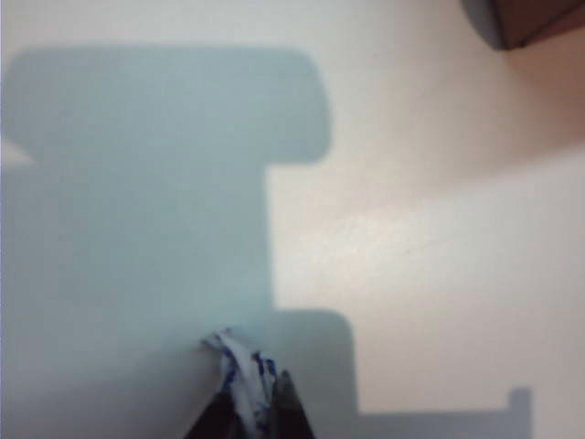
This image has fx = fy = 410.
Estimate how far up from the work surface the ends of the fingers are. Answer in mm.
around 19 millimetres
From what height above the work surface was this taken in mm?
around 110 millimetres
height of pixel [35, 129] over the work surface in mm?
around 0 millimetres
